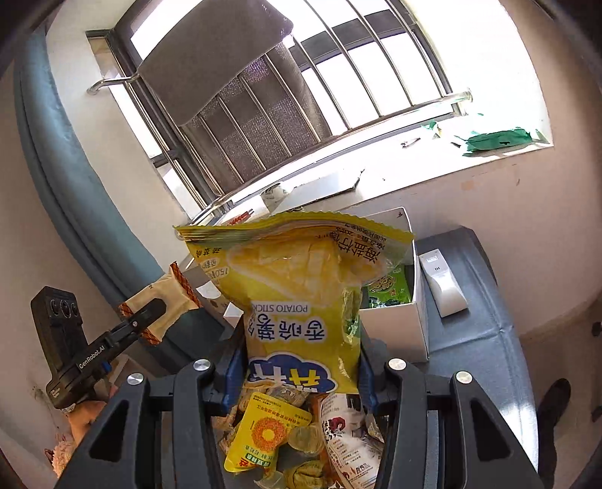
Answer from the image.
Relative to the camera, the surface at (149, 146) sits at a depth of 87.5 cm.
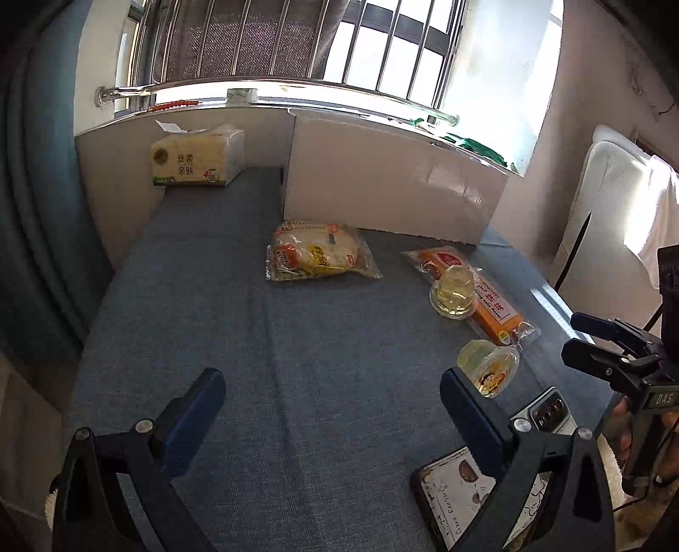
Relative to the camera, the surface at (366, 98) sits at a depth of 77.2 cm.
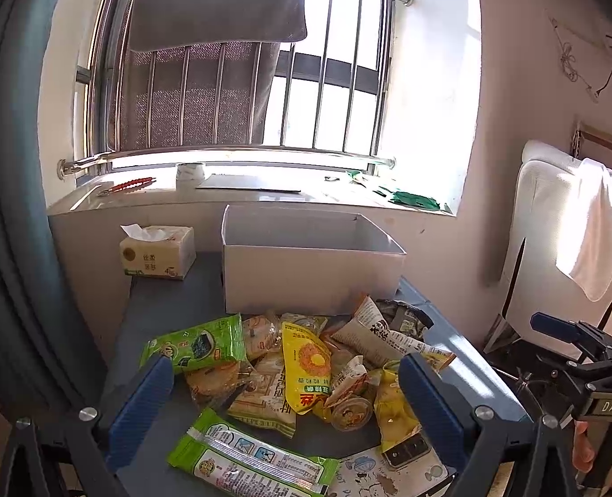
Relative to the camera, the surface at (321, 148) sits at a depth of 105.1 cm.
